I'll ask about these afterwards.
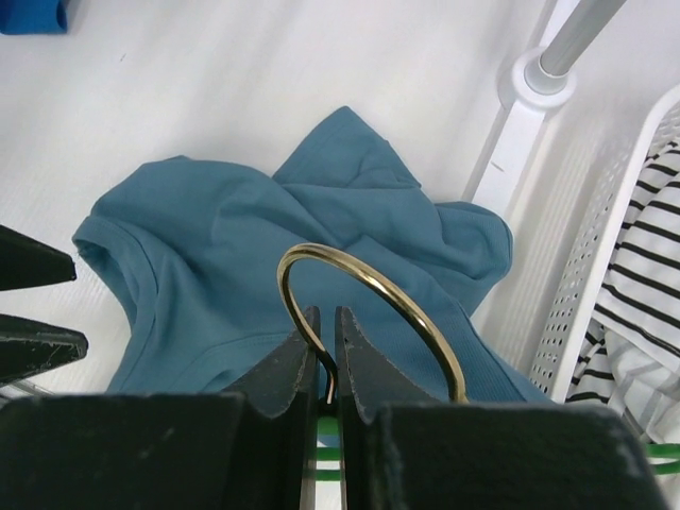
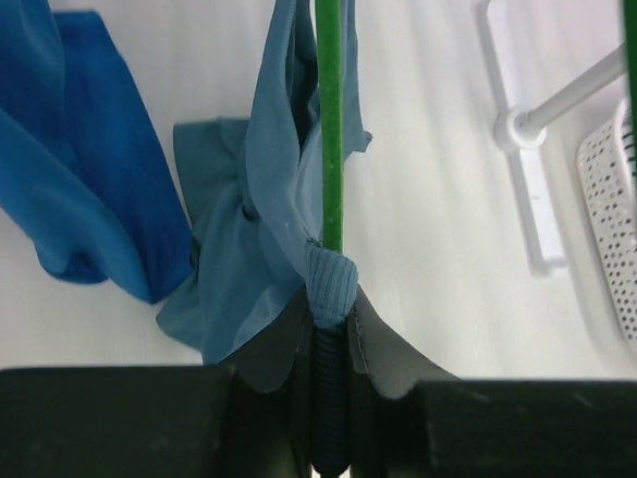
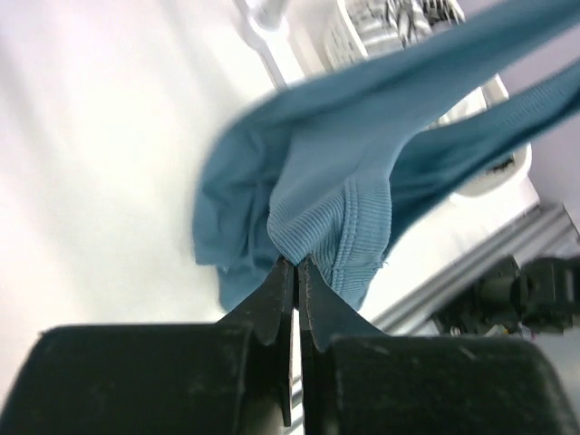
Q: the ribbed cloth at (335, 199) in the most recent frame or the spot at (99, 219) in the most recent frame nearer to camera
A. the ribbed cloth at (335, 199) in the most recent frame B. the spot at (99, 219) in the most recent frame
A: A. the ribbed cloth at (335, 199) in the most recent frame
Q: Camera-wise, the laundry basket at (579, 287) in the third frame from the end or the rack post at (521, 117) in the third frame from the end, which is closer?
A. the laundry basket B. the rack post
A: A. the laundry basket
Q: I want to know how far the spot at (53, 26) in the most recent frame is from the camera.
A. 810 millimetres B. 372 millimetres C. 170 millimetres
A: B. 372 millimetres
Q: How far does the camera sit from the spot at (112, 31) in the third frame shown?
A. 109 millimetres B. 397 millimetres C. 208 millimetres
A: B. 397 millimetres
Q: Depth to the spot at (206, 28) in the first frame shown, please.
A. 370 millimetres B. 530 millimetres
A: A. 370 millimetres
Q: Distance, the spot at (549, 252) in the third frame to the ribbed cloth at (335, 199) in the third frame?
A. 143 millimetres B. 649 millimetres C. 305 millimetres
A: B. 649 millimetres
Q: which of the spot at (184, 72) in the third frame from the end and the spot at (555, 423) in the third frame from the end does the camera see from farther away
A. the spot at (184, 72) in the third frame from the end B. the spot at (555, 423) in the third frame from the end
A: A. the spot at (184, 72) in the third frame from the end
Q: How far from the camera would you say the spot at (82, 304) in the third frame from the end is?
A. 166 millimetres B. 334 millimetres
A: B. 334 millimetres
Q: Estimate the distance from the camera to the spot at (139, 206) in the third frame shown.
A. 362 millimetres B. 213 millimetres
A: A. 362 millimetres
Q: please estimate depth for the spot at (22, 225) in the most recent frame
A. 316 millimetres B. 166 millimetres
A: A. 316 millimetres
